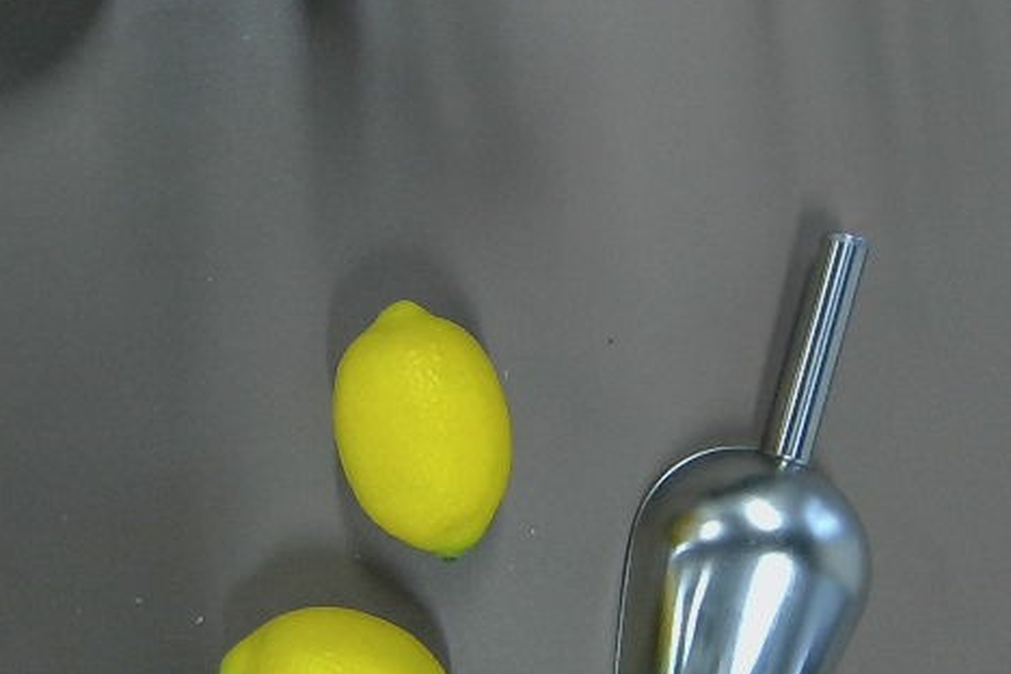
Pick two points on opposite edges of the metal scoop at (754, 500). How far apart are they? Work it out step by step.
Physical span ≈ 7.8 cm
Opposite edges: (650, 490), (852, 511)
Span in the image = √((852 - 650)² + (511 - 490)²) = 203 px
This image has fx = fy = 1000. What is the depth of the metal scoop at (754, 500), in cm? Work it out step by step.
Distance = focal length × physical span / span in the image = 1000 × 7.8 / 203 = 38.4 cm
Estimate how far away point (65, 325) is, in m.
0.394
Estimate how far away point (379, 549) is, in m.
0.394
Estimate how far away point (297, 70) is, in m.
0.416
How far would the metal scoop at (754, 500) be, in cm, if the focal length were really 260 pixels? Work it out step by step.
Distance = focal length × physical span / span in the image = 260 × 7.8 / 203 = 10.0 cm
